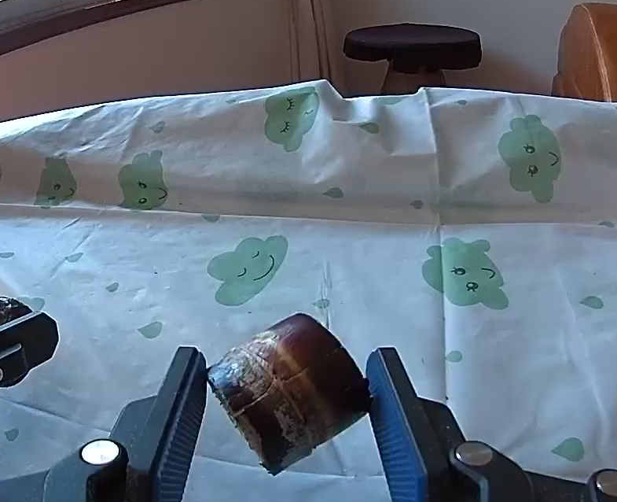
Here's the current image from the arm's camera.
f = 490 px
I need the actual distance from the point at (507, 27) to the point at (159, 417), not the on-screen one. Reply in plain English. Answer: The vector from the point at (507, 27) to the point at (159, 417) has a length of 2.413 meters.
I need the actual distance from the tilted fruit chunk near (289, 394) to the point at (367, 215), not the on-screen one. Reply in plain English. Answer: The vector from the tilted fruit chunk near (289, 394) to the point at (367, 215) has a length of 0.221 meters.
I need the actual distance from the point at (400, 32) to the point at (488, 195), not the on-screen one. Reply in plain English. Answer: The vector from the point at (400, 32) to the point at (488, 195) has a length of 1.920 meters.
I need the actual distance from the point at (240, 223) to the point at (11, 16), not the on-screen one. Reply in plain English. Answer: The vector from the point at (240, 223) to the point at (11, 16) has a length of 1.301 meters.
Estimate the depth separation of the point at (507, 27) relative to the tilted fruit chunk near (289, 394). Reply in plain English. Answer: The point at (507, 27) is more remote from the camera than the tilted fruit chunk near (289, 394) by 1.890 meters.
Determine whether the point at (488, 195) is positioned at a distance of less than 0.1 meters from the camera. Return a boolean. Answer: False
